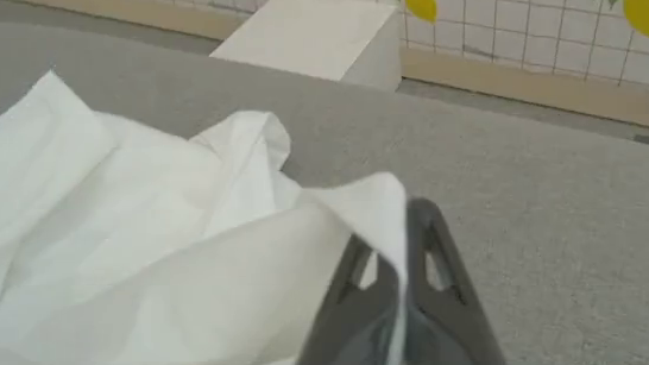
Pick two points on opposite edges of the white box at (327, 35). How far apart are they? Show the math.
Real size ≈ 24.8 cm
Endpoints: (246, 21), (399, 49)
Apparent size = √((399 − 246)² + (49 − 21)²) = 156 px
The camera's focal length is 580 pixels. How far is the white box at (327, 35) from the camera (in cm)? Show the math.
Depth = focal length × real size ÷ apparent size = 580 × 24.8 ÷ 156 = 92.2 cm
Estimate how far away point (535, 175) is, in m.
0.346
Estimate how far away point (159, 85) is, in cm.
44.2
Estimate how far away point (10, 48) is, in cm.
50.7
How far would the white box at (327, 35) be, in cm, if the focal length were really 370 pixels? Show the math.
Depth = focal length × real size ÷ apparent size = 370 × 24.8 ÷ 156 = 58.8 cm
